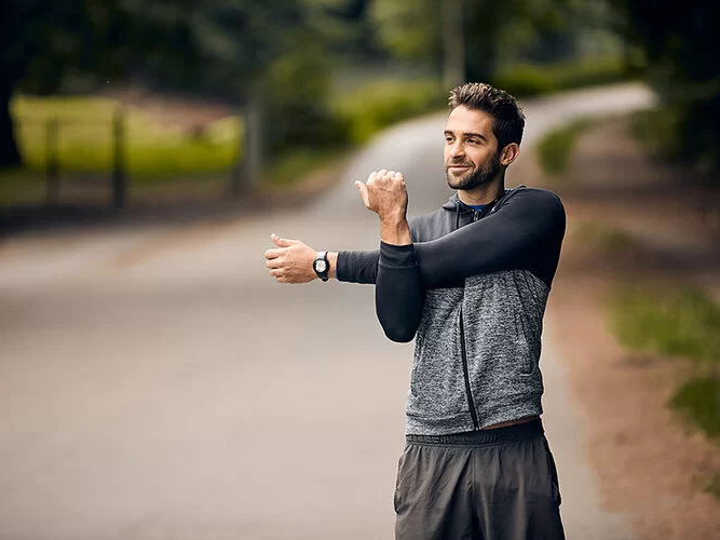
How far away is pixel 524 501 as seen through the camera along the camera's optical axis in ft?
12.6

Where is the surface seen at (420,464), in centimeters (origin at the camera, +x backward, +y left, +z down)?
(-394, -18, 57)

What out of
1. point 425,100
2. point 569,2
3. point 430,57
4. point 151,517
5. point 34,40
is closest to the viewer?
point 151,517

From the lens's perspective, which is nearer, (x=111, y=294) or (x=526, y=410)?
(x=526, y=410)

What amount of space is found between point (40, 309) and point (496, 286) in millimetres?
11468

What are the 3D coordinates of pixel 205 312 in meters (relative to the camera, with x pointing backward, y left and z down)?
(-14.36, 1.66, 0.46)

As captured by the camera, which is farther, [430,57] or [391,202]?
[430,57]

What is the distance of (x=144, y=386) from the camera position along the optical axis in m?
10.6

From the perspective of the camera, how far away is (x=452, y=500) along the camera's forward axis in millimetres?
3887

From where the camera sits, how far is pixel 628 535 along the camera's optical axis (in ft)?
22.0

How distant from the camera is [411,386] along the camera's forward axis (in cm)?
394

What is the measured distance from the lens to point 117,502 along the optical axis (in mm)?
7360

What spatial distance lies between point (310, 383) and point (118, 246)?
35.2 ft

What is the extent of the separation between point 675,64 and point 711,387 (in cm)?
670

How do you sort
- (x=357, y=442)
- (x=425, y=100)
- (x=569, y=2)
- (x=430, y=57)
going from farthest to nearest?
(x=430, y=57)
(x=425, y=100)
(x=569, y=2)
(x=357, y=442)

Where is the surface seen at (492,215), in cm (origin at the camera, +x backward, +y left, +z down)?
(-388, -39, -16)

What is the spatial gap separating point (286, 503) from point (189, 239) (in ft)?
49.4

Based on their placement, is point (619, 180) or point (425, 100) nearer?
point (619, 180)

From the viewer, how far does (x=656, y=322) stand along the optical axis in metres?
13.5

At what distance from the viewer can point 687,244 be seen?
23454mm

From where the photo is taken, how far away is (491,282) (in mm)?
3866

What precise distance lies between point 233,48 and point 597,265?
13.1 metres

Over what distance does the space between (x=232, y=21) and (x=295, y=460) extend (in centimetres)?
2314
